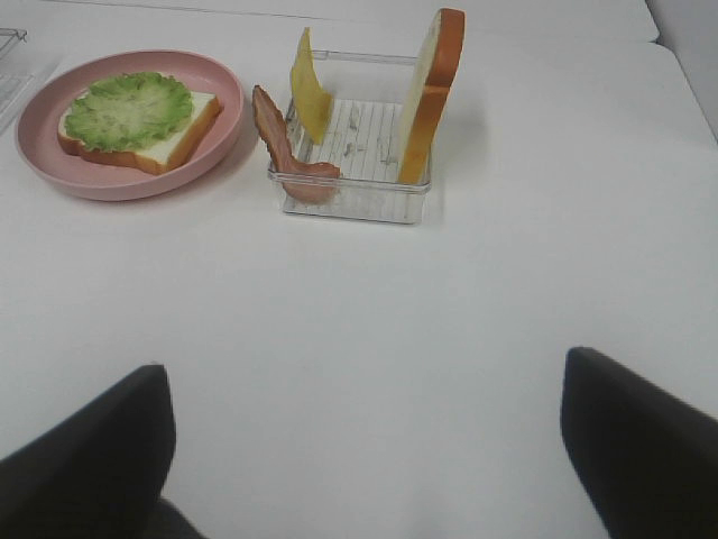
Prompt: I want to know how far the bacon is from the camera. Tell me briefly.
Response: It's roughly 17.7 inches from the lens.

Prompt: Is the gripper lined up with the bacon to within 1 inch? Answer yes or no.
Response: no

